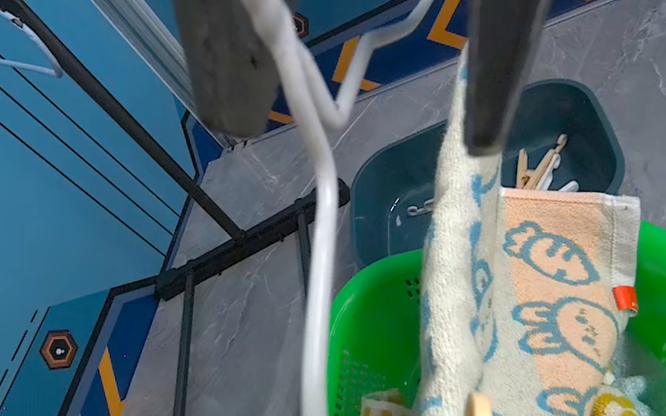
> Could you work out the distance between the bunny towel at [556, 327] and the spot at pixel [363, 14]? Use centimetres. Round it.
60 centimeters
> How far off is the bunny towel at [556, 327] from whoever took this picture? Use centimetres. Round it.
28 centimeters
> Which has the larger distance to the camera, the spot at pixel [368, 3] or the spot at pixel [185, 137]?
the spot at pixel [185, 137]
> The spot at pixel [80, 23] — depth? Use centimetres. Round it.
76 centimeters
